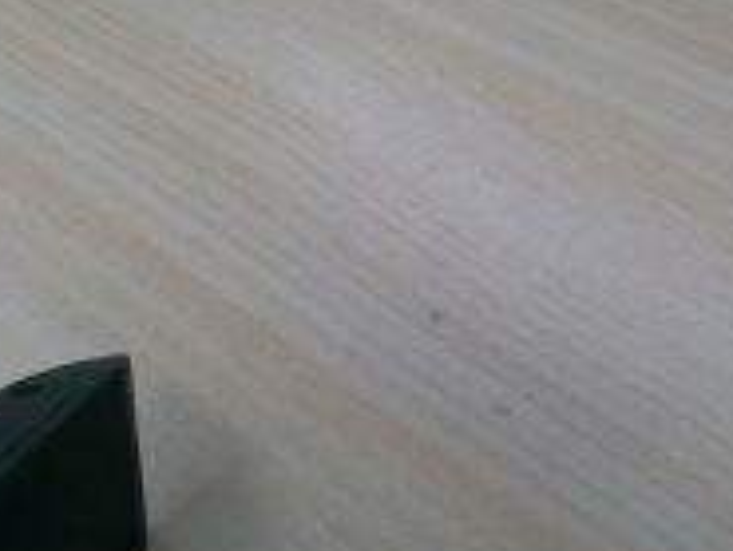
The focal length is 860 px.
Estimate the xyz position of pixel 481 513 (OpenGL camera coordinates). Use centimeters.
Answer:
(1.4, -2.8, -10.1)

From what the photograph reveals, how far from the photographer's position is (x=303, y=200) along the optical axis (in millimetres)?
125

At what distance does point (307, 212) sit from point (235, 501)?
42 mm

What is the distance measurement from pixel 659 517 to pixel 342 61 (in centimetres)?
8.2

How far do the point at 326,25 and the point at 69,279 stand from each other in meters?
0.056

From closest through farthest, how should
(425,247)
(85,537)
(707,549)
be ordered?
(85,537) < (707,549) < (425,247)

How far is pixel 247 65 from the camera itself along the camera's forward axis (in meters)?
0.138

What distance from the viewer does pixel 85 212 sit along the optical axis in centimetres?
12.7

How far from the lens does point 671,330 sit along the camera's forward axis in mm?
110

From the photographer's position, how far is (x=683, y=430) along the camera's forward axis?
103 mm

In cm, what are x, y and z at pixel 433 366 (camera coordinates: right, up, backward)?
(0.9, -1.2, -11.0)

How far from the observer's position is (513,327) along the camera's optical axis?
0.112 m

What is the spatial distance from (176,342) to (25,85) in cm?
5.2

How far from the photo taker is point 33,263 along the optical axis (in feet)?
0.406

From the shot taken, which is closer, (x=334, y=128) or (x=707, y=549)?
(x=707, y=549)

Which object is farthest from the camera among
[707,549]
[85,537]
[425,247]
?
[425,247]

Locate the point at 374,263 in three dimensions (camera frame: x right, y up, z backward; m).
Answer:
(0.001, 0.002, -0.119)

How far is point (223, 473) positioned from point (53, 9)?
85 mm

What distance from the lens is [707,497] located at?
9.9 centimetres

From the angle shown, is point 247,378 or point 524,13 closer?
point 247,378

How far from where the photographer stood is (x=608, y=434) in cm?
10.4

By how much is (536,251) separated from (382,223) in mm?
22

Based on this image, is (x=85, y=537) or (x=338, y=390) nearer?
(x=85, y=537)
